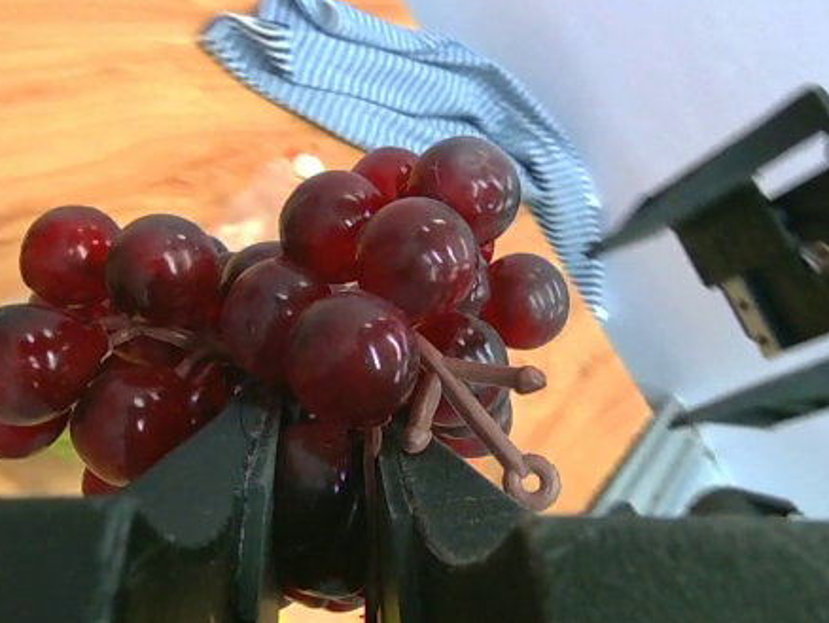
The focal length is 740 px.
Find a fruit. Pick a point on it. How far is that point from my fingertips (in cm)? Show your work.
Where the fingertips would meet: pixel (327, 381), depth ≈ 14.9 cm
Fruit: pixel (31, 356), depth ≈ 10.9 cm
Ahead = object depth - fingertip depth = 10.9 - 14.9 = -4.0 cm
Right of the fingertips ≈ -4.4 cm
Down from the fingertips ≈ -0.8 cm
Straight-line distance = √(ahead² + right² + down²) = √((-4.0)² + (-4.4)² + (-0.8)²) = 6.0 cm
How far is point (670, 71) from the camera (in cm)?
72.5
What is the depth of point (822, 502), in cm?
75.7
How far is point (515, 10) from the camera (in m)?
0.801
